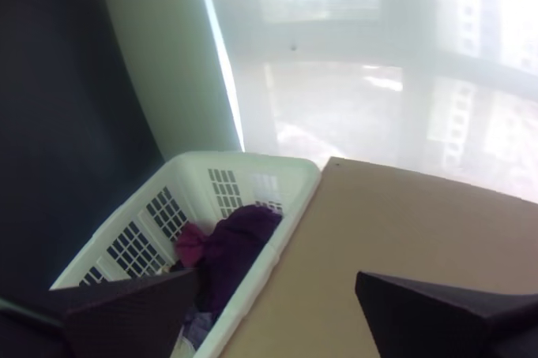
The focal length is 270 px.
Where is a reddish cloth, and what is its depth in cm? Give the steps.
Pixel: (192, 244)
Edges: (182, 263), (199, 229)
Size in the image = √((199 − 182)² + (263 − 229)²) = 38 px
Physical size ≈ 10.2 cm
Depth = focal length × physical size ÷ size in the image = 270 × 10.2 ÷ 38 = 72.5 cm
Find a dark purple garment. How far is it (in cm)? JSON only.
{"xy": [234, 255], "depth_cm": 60.7}
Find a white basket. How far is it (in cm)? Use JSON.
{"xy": [242, 307], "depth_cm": 32.3}
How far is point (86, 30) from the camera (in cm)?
71.3
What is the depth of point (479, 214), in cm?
36.7
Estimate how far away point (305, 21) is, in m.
0.546
